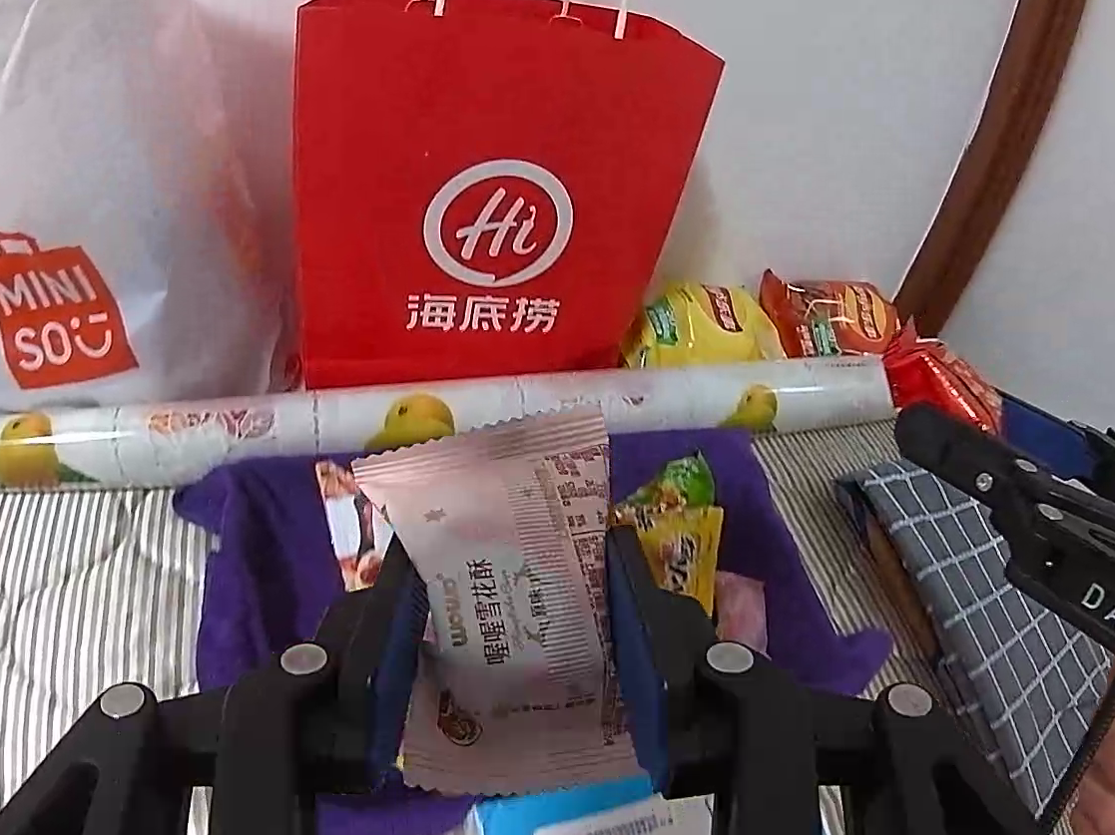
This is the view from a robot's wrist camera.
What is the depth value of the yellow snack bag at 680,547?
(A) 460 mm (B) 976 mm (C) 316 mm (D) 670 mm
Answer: (C) 316 mm
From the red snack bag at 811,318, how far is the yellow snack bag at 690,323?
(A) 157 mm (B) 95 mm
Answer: (A) 157 mm
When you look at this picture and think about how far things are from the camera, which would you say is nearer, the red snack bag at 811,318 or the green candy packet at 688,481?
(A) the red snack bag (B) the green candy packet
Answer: (B) the green candy packet
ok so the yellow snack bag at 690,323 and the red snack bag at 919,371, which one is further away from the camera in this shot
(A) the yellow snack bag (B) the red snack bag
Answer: (A) the yellow snack bag
